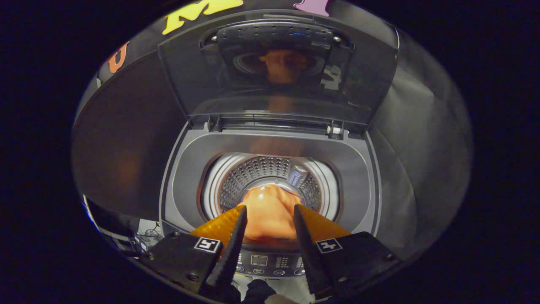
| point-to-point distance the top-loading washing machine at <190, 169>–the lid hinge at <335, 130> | 0.277 metres. |
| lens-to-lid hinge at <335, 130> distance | 0.214 metres. |
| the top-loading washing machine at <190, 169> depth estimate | 0.222 metres. |
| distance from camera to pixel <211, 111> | 0.230 metres. |
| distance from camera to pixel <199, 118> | 0.239 metres. |
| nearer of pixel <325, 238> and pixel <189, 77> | Pixel <325, 238>. |
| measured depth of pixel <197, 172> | 0.234 metres. |
